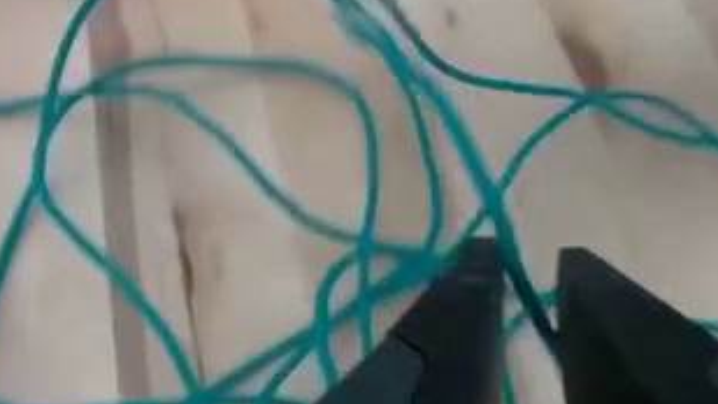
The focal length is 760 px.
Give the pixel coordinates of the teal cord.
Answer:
(180, 94)

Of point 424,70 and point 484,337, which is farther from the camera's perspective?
point 424,70

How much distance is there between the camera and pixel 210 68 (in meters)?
0.215

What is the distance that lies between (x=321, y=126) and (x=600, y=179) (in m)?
0.076

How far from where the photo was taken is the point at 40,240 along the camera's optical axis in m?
0.195

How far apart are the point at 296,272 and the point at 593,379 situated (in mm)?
111

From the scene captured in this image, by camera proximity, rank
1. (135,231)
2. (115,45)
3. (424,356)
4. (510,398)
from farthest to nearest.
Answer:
(115,45) → (135,231) → (510,398) → (424,356)

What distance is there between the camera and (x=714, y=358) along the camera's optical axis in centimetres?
6.9

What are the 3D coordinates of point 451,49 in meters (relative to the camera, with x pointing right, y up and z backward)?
(0.027, 0.044, -0.214)

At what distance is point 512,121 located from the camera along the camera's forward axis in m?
0.203

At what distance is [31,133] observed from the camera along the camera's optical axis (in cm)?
20.9

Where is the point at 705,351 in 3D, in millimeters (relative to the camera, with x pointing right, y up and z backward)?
(33, -15, -70)

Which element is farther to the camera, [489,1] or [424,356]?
[489,1]

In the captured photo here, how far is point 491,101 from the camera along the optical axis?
0.206 m

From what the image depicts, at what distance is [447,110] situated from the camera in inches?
8.07

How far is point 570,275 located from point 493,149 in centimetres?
11.0

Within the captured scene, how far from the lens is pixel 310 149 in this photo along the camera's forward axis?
20.2cm

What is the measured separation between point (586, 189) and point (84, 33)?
148 millimetres
